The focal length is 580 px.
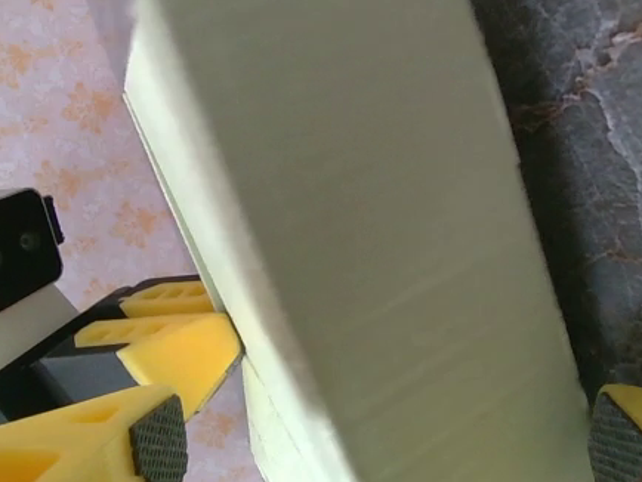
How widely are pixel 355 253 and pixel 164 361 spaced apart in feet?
0.493

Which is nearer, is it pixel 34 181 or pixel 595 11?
pixel 595 11

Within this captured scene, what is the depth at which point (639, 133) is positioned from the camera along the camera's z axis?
0.074 metres

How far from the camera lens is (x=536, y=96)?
0.291 ft

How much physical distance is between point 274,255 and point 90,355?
164mm

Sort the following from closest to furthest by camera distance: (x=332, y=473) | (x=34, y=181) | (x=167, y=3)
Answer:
(x=167, y=3), (x=332, y=473), (x=34, y=181)

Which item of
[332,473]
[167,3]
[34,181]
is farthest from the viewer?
[34,181]

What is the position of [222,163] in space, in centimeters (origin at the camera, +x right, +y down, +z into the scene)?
(-1.2, -1.0, 7.2)

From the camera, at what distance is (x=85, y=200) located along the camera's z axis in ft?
2.258

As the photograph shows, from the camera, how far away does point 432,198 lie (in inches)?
3.17

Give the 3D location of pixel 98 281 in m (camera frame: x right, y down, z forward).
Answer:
(-0.255, 0.045, 0.705)

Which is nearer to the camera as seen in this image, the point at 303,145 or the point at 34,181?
the point at 303,145

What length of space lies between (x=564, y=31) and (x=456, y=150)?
24mm

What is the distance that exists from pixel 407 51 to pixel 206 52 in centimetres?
2.6

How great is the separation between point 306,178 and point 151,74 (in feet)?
0.074

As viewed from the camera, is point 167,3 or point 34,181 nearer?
point 167,3

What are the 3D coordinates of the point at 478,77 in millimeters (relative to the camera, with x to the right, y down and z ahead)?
(22, -23, 79)

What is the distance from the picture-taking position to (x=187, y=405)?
8.36 inches

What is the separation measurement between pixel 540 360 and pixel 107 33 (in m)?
0.541

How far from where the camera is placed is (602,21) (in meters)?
0.072

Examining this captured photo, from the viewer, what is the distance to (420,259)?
0.269 feet

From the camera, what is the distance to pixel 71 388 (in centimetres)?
22.8

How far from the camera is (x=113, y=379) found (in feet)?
0.709
